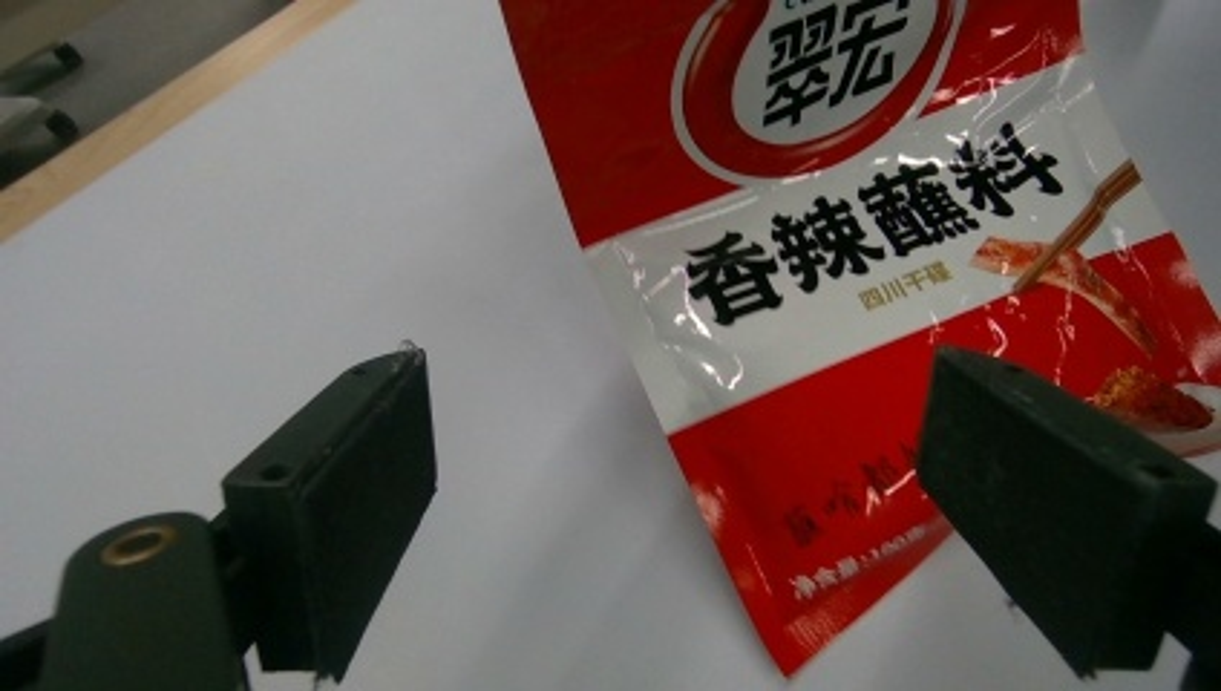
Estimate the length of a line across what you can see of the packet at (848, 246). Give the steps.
Actual size: about 15.3 cm
Edges: (628, 345), (1109, 130)
Size in pixels = sqrt((1109 - 628)^2 + (345 - 130)^2) = 527 px
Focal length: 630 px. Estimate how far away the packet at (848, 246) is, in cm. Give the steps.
Depth = focal length * actual size / size in pixels = 630 * 15.3 / 527 = 18.3 cm
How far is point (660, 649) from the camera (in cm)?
16.6
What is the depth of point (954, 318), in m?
0.173
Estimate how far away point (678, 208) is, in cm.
17.9
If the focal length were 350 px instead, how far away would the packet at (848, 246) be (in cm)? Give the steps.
Depth = focal length * actual size / size in pixels = 350 * 15.3 / 527 = 10.2 cm
